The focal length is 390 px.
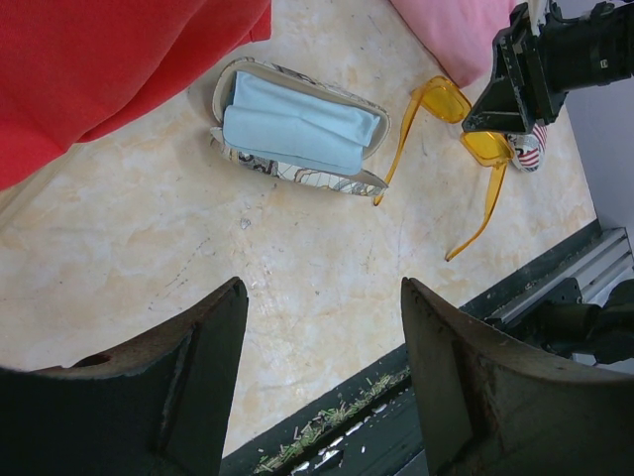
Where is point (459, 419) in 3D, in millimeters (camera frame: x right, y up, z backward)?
(31, -41, -86)

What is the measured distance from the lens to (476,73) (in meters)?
0.464

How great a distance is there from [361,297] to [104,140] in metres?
0.251

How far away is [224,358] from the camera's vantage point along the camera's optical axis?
0.383 ft

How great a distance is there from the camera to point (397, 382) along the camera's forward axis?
40.4cm

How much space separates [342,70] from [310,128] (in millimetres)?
93

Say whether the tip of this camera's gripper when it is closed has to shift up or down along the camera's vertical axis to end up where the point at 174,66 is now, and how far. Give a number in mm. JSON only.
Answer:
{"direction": "up", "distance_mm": 93}

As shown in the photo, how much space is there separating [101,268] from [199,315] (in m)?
0.197

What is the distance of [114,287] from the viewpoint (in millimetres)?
266

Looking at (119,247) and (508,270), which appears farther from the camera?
(508,270)

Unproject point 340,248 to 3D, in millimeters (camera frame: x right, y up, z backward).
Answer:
(17, -9, -367)

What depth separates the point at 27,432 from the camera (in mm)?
46

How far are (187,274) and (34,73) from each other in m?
0.163

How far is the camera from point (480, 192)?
486 millimetres

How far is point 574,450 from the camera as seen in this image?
52 mm

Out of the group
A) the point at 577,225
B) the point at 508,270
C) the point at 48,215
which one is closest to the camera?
the point at 48,215

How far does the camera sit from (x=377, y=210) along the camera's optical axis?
39.6cm

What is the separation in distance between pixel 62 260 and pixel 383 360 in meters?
0.295

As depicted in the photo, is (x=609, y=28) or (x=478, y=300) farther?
(x=478, y=300)

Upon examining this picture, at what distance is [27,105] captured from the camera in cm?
17.9

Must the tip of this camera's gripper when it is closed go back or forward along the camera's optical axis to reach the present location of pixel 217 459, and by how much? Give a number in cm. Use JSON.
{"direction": "back", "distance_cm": 3.8}

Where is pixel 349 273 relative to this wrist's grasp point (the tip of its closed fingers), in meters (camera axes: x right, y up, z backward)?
(0.025, -0.014, -0.220)

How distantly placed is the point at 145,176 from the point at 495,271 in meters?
0.412

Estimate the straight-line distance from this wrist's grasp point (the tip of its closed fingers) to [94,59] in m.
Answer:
0.132

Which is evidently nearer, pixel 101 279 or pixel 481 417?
pixel 481 417

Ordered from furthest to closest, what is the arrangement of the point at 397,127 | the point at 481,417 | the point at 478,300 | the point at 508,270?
the point at 508,270
the point at 478,300
the point at 397,127
the point at 481,417

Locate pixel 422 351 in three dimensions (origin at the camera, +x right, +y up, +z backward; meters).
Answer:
(0.031, -0.034, -0.118)
